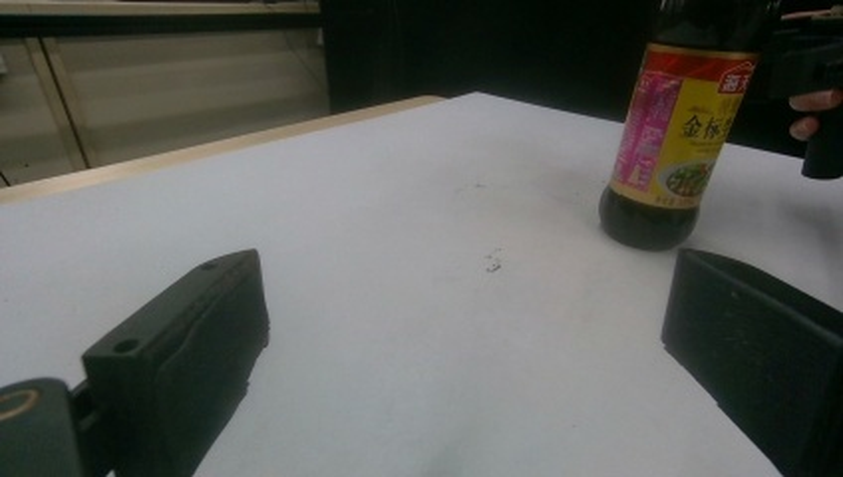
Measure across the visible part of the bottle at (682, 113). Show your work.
Real size ≈ 6.0 cm
Opposite edges: (633, 94), (727, 132)
Size in pixels = √((727 − 633)² + (132 − 94)²) = 101 px
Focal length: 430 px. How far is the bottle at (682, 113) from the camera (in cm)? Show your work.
Depth = focal length × real size / size in pixels = 430 × 6.0 / 101 = 25.5 cm
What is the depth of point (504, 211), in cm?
35.3
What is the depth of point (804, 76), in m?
0.25
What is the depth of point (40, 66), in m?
1.12
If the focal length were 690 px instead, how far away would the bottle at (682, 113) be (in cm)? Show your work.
Depth = focal length × real size / size in pixels = 690 × 6.0 / 101 = 41.0 cm
